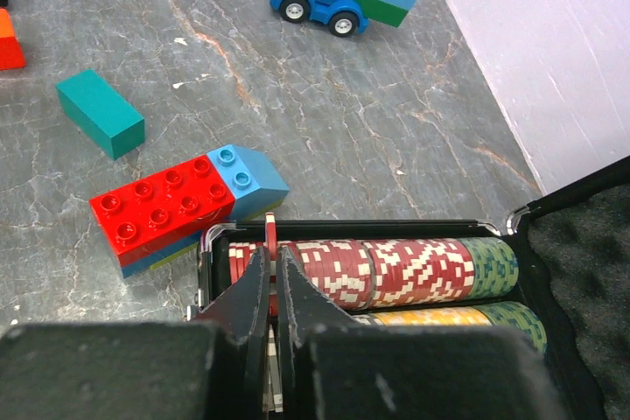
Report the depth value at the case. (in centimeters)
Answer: 23.1 cm
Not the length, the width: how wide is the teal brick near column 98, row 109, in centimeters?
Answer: 3.3 cm
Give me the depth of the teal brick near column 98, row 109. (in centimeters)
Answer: 22.5 cm
